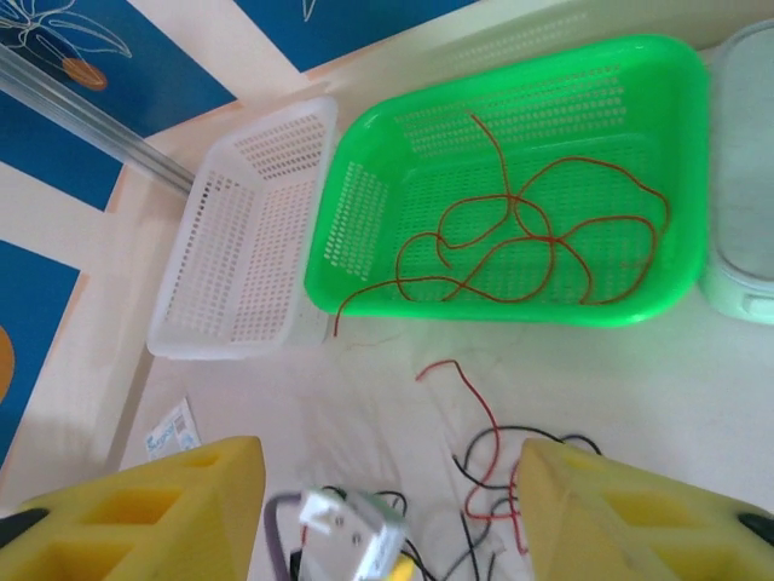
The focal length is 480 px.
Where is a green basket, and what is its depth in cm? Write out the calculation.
Position in the image: (622, 102)
Endpoints: (328, 175), (707, 182)
Size in pixels = sqrt((707 - 328)^2 + (182 - 175)^2) = 379 px
Actual size ≈ 37.6 cm
Distance from the camera = focal length * actual size / size in pixels = 480 * 37.6 / 379 = 47.6 cm
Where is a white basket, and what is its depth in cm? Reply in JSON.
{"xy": [232, 301], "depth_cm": 71.1}
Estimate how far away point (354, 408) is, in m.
0.541
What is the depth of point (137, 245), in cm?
85.1
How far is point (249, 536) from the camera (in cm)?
8.8
